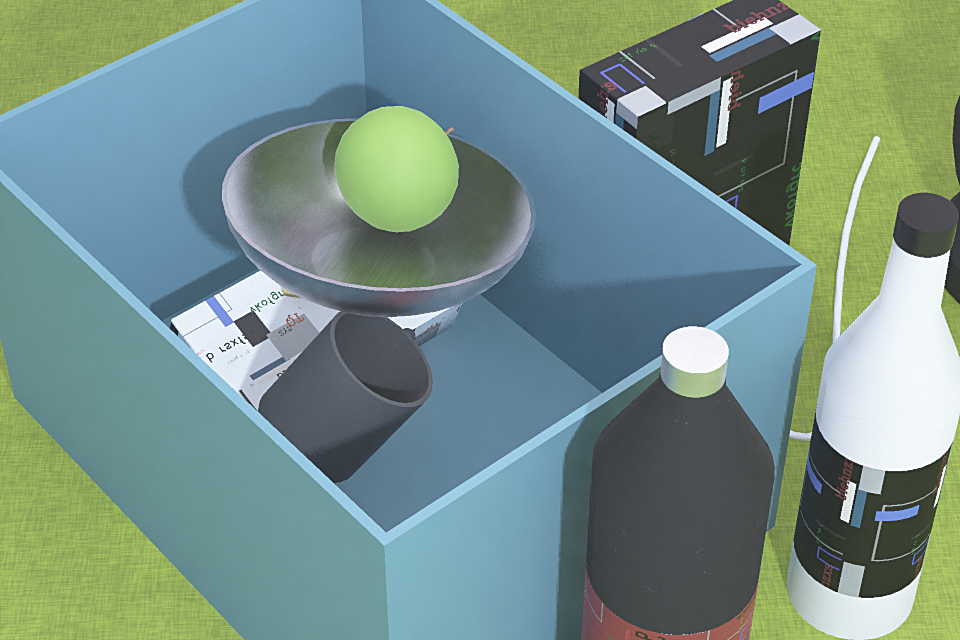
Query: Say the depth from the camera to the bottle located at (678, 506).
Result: 94 centimetres
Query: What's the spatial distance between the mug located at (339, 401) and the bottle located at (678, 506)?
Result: 28 centimetres
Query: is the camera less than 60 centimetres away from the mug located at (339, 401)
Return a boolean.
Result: False
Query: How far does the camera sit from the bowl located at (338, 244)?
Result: 123 centimetres
